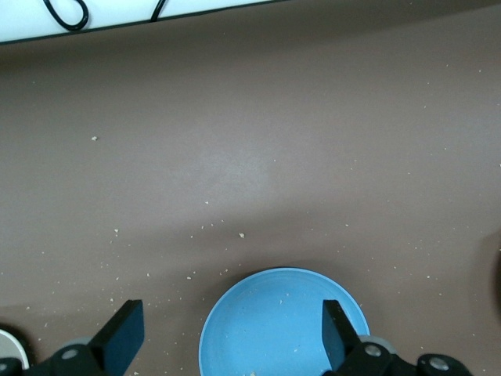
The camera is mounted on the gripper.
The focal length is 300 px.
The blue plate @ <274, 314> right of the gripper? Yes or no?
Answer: Yes
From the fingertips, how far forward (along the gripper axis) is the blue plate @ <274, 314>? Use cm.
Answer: Approx. 19.0 centimetres
